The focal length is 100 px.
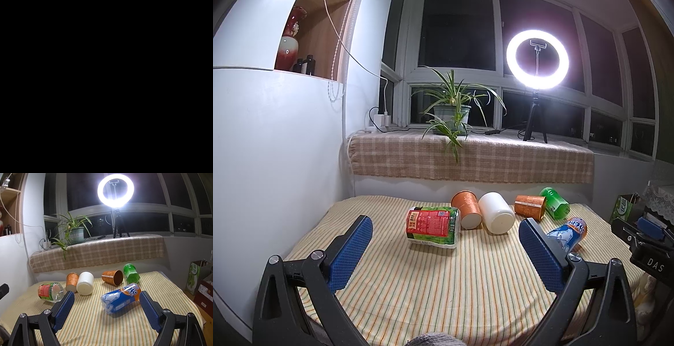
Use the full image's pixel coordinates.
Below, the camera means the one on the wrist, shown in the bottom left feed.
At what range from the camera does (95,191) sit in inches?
43.77

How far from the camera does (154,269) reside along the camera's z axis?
55.7 cm

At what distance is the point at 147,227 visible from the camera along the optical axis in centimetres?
125.9

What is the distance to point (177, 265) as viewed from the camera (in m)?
0.550

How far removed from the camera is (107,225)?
50.52 inches

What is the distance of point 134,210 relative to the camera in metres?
1.176

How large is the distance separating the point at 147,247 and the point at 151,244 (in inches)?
1.28

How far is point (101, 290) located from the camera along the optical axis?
16.05 inches

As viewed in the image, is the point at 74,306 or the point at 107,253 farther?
the point at 107,253

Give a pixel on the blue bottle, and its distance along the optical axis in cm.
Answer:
[121, 300], 25.6 cm

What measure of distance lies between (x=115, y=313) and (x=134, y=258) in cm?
35.1

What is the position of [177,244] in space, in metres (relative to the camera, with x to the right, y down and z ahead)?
(0.477, -0.111, 0.506)

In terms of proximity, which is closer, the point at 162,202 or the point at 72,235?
the point at 72,235

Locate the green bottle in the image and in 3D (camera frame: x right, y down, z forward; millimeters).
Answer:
(131, 273), at (109, 60, 404)

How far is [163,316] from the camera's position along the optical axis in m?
0.061

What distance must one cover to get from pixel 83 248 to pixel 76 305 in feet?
1.039

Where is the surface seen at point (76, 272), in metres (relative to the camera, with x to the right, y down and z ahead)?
(-0.187, 0.078, 0.574)

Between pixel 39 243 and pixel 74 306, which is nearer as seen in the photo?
pixel 74 306

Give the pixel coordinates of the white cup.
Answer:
[85, 283]

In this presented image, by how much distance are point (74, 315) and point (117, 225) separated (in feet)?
1.847
